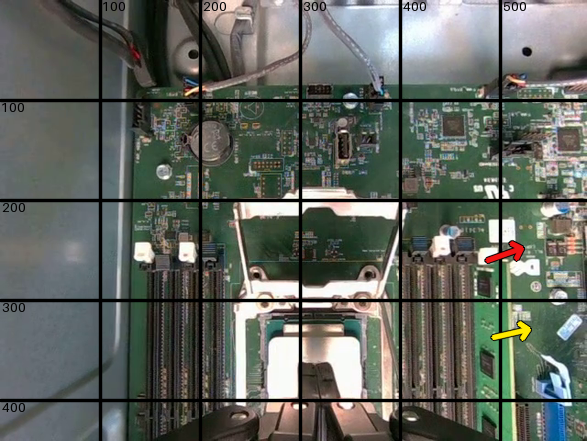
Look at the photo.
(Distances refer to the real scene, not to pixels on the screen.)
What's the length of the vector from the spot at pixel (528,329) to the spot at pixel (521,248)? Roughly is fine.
40 mm.
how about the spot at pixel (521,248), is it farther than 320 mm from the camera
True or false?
False.
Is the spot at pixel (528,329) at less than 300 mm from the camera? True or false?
True.
